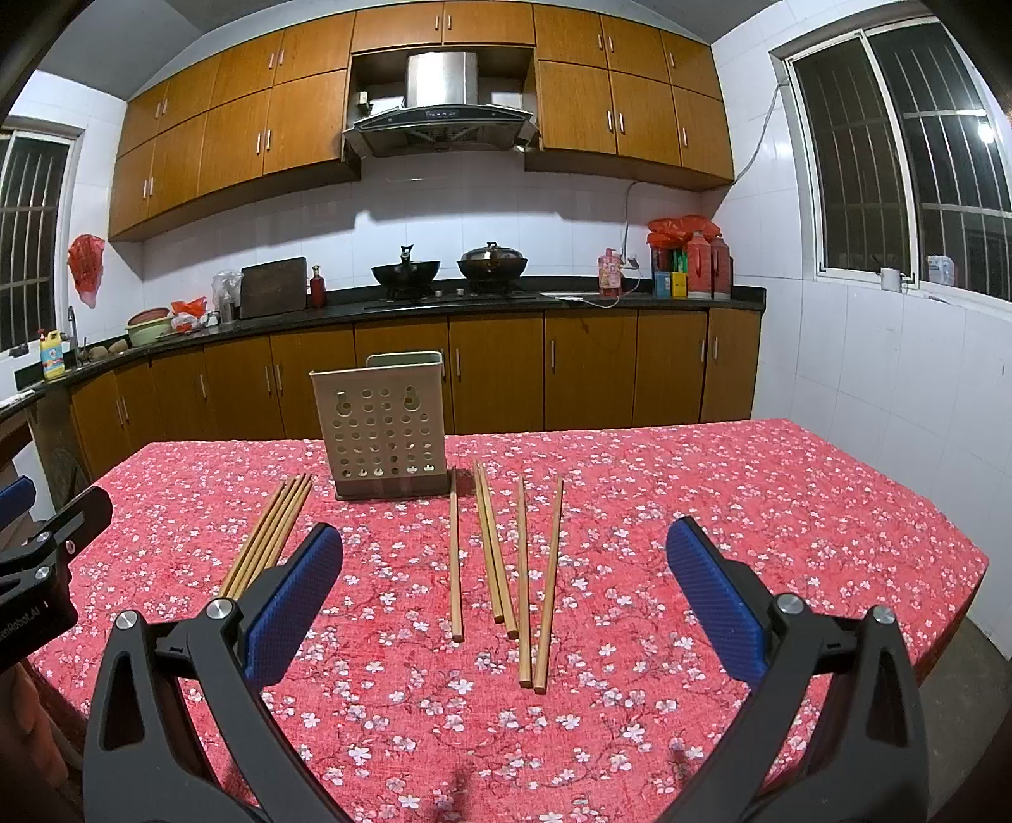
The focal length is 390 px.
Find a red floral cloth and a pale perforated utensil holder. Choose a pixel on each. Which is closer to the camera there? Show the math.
Red floral cloth: at (412, 724), depth ≈ 16.1 cm
Pale perforated utensil holder: at (381, 413), depth ≈ 37.1 cm
Depths: 16.1 < 37.1
Closer: red floral cloth
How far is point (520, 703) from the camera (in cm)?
17.8
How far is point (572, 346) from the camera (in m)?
1.569
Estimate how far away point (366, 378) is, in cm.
35.5
